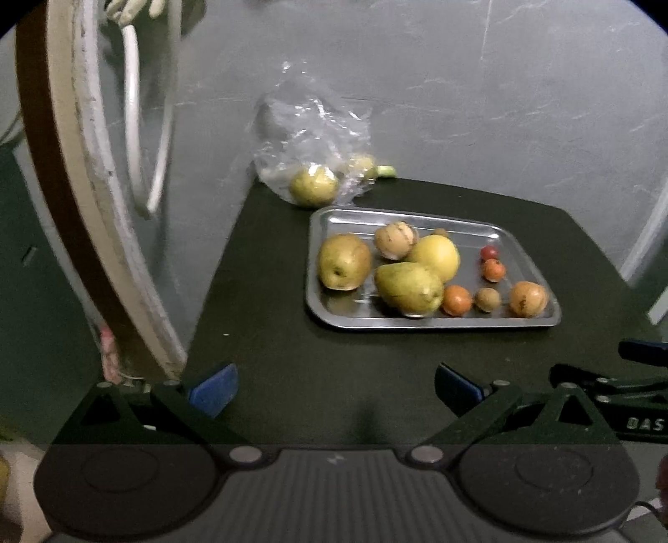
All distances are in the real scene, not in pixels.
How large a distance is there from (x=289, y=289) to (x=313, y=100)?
273 mm

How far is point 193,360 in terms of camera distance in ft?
0.834

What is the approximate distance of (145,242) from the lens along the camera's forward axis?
0.548m

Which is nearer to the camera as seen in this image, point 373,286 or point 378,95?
point 373,286

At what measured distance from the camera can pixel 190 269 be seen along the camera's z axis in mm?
668

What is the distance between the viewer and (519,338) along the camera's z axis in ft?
1.013

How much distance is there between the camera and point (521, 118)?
436 millimetres

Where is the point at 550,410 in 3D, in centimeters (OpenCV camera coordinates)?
(6.1, 3.7, 6.8)

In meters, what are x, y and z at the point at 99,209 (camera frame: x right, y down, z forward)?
(-0.388, -0.118, 0.391)

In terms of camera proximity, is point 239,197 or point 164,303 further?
point 164,303

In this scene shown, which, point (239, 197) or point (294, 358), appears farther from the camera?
point (239, 197)

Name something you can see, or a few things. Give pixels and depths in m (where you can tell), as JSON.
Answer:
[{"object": "clear plastic bag", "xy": [313, 163]}, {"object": "brownish pear", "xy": [344, 261], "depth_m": 0.295}, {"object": "green pear", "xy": [408, 287], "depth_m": 0.270}, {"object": "steel tray", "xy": [522, 257], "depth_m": 0.399}]

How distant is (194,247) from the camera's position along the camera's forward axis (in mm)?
627

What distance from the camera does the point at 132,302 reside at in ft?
1.816

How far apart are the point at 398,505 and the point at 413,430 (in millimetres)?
214

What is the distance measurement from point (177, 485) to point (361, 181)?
43.8 cm

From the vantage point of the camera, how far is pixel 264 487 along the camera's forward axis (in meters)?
0.046

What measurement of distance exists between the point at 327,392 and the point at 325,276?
0.111 m
